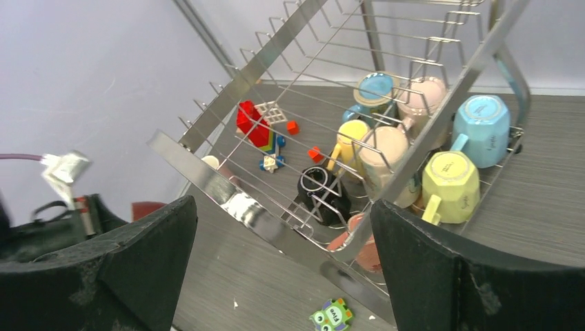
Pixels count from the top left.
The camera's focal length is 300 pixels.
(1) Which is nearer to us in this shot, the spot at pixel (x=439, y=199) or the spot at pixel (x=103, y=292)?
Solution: the spot at pixel (x=103, y=292)
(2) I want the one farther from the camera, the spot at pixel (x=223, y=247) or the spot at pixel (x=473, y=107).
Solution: the spot at pixel (x=223, y=247)
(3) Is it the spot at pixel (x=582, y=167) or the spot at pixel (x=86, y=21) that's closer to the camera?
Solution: the spot at pixel (x=582, y=167)
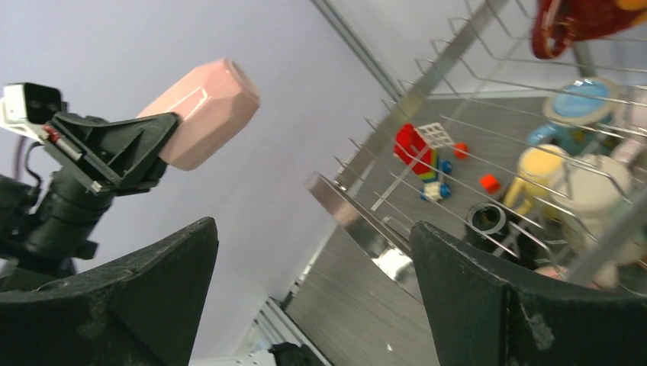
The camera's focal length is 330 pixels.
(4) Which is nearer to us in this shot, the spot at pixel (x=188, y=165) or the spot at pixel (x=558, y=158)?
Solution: the spot at pixel (x=188, y=165)
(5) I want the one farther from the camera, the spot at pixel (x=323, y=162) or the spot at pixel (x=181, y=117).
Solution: the spot at pixel (x=323, y=162)
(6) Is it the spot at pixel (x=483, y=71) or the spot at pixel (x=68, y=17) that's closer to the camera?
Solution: the spot at pixel (x=68, y=17)
